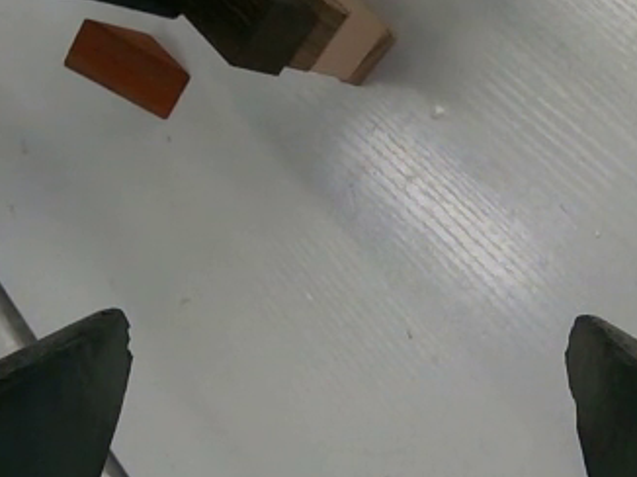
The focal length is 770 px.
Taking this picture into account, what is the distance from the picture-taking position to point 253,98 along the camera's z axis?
391mm

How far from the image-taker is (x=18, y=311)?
20.13 inches

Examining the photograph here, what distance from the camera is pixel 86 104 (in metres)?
0.463

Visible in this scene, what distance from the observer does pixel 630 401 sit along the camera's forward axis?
0.109m

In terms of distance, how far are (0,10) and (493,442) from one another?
409mm

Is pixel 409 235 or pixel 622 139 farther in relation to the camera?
pixel 409 235

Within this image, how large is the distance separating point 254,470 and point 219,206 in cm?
13.7

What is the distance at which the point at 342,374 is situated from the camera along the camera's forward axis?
1.198 feet

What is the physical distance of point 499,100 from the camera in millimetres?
315

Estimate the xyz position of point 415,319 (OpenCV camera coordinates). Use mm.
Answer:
(44, 36, 342)

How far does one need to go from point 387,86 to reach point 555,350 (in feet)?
0.449

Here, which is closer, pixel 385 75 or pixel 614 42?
pixel 614 42

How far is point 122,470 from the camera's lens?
1.507 ft

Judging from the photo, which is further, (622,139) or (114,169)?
(114,169)

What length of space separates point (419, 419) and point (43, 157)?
0.291 m

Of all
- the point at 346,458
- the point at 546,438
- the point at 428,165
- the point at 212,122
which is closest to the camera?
the point at 546,438

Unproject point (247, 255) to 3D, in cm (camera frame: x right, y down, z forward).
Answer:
(-3.6, 0.8, 39.6)

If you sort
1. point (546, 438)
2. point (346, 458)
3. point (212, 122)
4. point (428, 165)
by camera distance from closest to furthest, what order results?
point (546, 438), point (428, 165), point (346, 458), point (212, 122)

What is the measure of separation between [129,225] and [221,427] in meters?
0.126

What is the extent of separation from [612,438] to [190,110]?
0.334m

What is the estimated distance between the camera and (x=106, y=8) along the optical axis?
0.451 m

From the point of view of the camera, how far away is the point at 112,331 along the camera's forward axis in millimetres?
144

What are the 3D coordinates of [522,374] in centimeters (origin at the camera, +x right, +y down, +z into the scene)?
(8.5, 5.6, 31.3)
